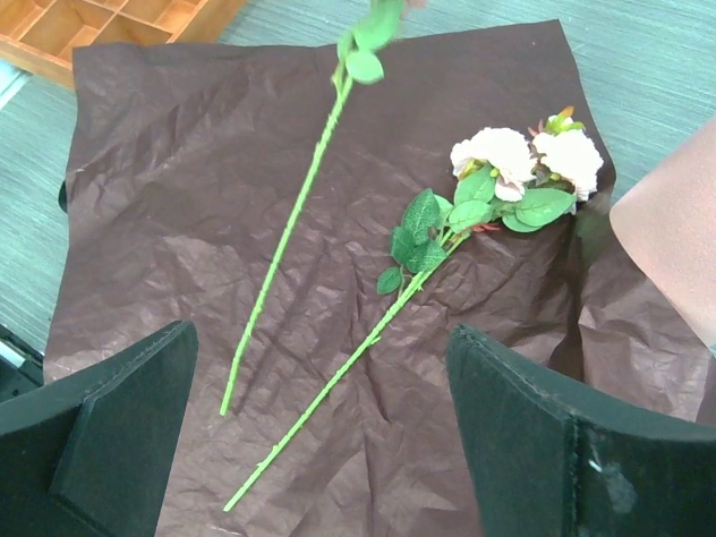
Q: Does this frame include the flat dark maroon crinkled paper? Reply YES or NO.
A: YES.
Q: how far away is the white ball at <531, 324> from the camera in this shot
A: I can't answer that: there isn't a white ball in the photo.
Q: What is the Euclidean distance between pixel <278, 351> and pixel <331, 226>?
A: 0.130 meters.
